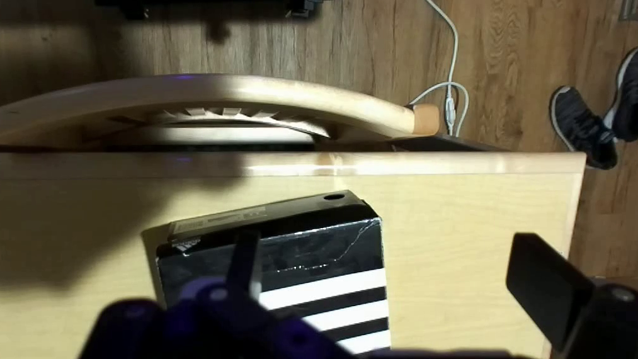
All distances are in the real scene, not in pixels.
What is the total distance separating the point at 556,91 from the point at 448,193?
1.077m

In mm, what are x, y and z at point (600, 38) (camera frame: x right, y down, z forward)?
(865, -433, 1488)

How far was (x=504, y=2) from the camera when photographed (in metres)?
1.387

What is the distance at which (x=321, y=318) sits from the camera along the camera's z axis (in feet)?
1.593

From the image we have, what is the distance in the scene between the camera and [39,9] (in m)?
1.131

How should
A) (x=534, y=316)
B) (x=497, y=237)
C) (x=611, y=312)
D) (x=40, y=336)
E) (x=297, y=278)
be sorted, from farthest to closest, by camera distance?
(x=497, y=237) → (x=40, y=336) → (x=297, y=278) → (x=534, y=316) → (x=611, y=312)

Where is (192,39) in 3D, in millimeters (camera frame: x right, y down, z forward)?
(-329, -362, 1199)

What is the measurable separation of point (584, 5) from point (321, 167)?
1282mm

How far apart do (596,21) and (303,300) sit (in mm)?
1447

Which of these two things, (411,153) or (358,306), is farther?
(411,153)

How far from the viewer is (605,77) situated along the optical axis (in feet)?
5.000

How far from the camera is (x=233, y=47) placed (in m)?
1.223

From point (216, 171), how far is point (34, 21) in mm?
914

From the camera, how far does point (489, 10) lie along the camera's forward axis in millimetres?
1383

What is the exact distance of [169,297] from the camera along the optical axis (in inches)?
17.27

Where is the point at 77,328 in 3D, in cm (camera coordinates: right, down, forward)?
(-30.0, 18.5, 55.3)

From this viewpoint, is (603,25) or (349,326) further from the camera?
(603,25)

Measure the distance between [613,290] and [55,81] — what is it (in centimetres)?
131.4

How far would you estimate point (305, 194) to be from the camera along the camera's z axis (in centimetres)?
57.9

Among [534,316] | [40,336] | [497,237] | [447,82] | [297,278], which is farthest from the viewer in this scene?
[447,82]

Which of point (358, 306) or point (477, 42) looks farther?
point (477, 42)

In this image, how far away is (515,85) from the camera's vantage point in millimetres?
1455

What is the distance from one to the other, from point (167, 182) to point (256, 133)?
135 millimetres
